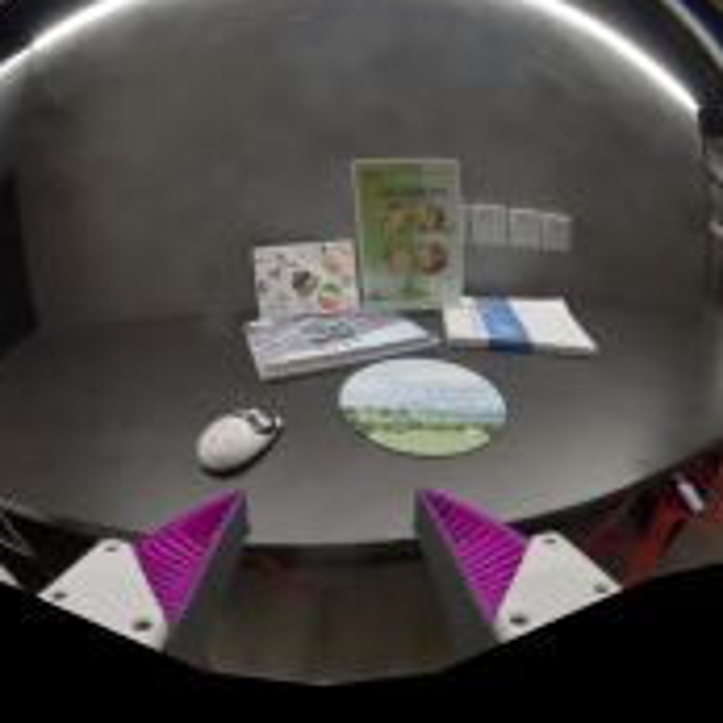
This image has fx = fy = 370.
Guess how far the taller green-and-white sign near (407, 227) is from the lens.
Approx. 692 millimetres
Guess how far the booklet near (520, 323) is from the lens.
Approx. 671 millimetres
Guess how far pixel (252, 453) is from the lens.
Approx. 360 millimetres
Guess how far the mouse near (240, 436) is from the lens.
Approx. 356 millimetres
Guess how far the grey wall near (148, 181) is from the lens.
Approx. 646 millimetres
Guess how far the small card near (302, 277) is from the lens.
Approx. 747 millimetres
which one closer to camera, pixel (541, 265) or pixel (382, 474)?
Pixel (382, 474)
